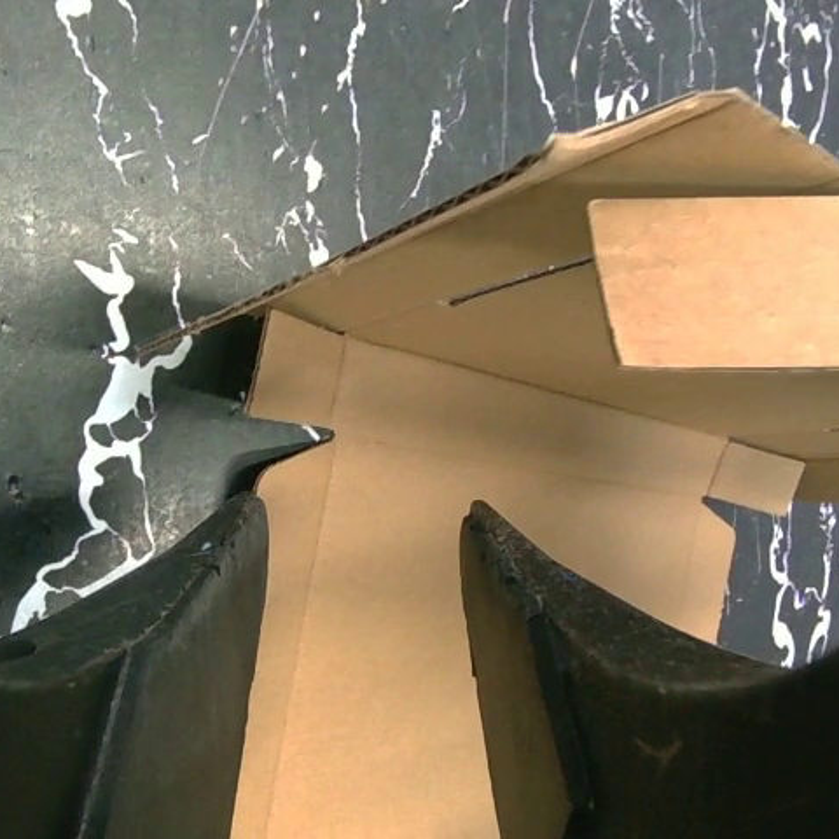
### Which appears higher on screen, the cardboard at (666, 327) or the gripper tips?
The cardboard at (666, 327).

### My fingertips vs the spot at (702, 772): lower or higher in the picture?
Higher.

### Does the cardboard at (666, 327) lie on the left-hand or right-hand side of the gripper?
Right.

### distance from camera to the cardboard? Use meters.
Roughly 0.10 metres.

